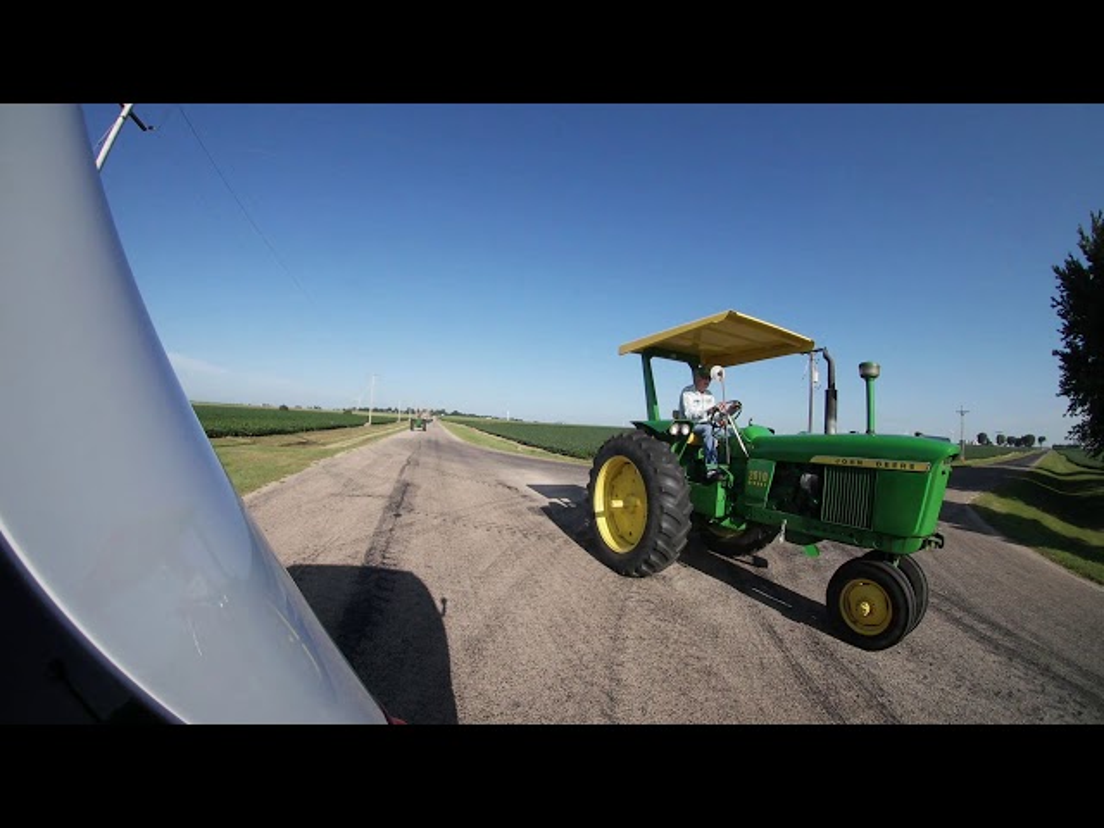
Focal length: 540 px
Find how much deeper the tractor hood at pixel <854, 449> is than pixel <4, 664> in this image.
2.95 metres

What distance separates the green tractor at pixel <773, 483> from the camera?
4.99 metres

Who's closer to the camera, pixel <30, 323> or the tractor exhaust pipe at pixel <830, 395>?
pixel <30, 323>

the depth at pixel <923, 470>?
3.97 metres

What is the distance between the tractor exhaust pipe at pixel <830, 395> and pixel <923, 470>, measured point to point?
0.97 metres

